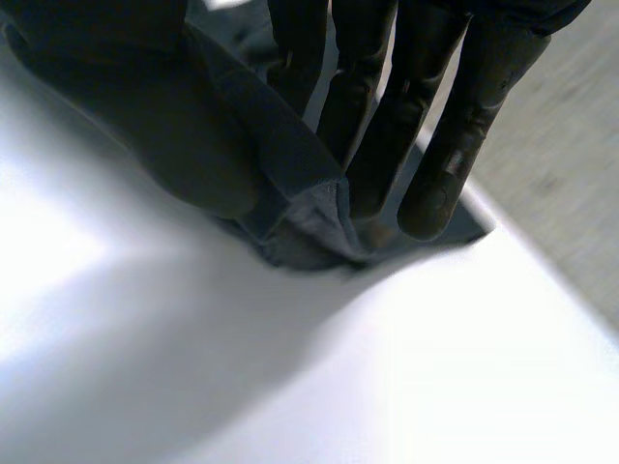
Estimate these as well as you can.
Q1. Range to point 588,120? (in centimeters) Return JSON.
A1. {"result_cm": 49.5}

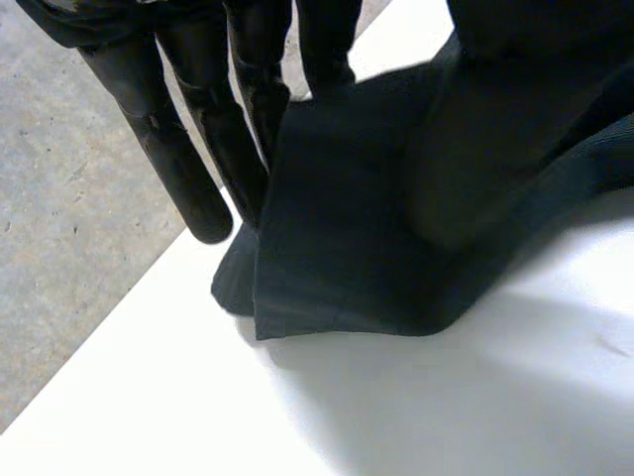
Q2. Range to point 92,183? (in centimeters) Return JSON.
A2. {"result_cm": 48.7}

